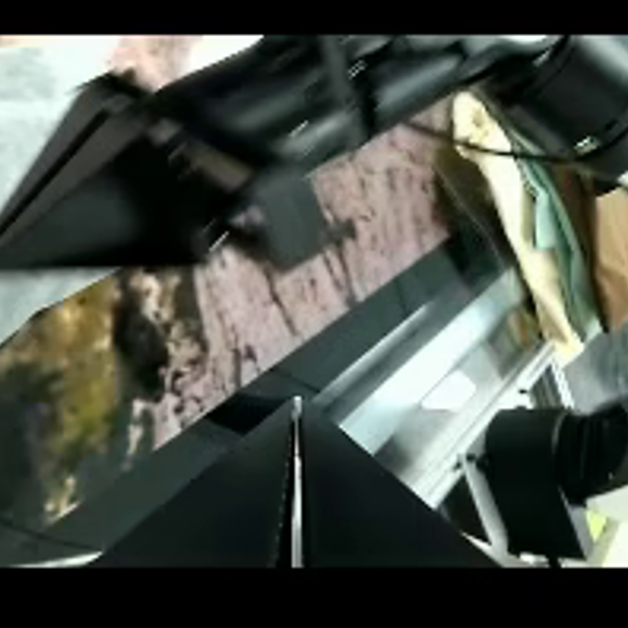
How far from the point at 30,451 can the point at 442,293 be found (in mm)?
644

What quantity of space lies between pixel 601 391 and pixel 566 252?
0.799 ft

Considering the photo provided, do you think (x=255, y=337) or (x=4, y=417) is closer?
(x=4, y=417)

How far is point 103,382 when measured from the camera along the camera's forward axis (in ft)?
1.512

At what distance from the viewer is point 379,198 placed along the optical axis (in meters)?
0.692

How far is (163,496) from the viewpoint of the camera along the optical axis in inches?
19.27

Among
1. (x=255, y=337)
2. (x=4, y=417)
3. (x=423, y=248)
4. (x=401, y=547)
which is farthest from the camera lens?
(x=423, y=248)

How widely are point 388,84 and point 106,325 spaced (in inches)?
9.52

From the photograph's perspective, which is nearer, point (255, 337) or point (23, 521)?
point (23, 521)

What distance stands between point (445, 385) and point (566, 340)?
8.79 inches

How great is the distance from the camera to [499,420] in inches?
28.97

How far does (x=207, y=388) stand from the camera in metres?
0.523

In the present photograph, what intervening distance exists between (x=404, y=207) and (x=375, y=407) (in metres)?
0.199

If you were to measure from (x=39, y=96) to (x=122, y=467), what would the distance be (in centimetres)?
22.8

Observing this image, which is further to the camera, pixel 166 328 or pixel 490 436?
pixel 490 436

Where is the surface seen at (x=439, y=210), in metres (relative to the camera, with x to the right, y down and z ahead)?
(0.125, -0.103, 0.768)

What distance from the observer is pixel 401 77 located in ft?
1.040

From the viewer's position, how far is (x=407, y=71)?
31.8 cm

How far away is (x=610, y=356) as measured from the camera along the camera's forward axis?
1.029 meters

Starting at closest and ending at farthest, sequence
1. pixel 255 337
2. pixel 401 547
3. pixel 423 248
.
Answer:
pixel 401 547
pixel 255 337
pixel 423 248

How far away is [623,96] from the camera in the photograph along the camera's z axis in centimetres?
36.8

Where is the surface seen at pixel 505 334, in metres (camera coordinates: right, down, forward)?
(0.207, 0.022, 0.827)

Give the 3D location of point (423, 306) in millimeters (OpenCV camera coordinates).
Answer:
(105, -8, 733)
